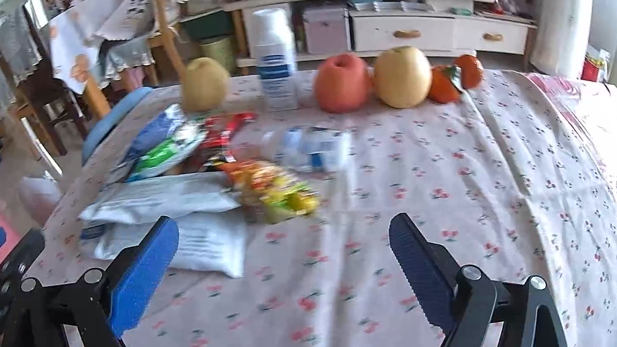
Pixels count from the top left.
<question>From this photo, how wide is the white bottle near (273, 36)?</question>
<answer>5.0 centimetres</answer>
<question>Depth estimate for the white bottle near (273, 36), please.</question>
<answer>30.5 centimetres</answer>
